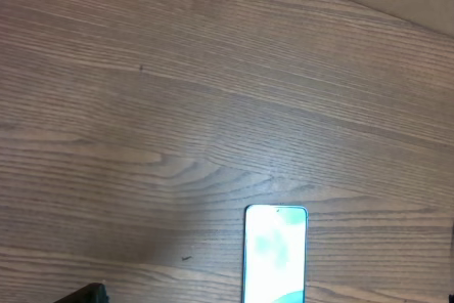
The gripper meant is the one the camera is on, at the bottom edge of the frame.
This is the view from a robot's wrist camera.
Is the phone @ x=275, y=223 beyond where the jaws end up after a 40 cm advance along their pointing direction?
nope
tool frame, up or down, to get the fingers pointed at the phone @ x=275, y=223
down
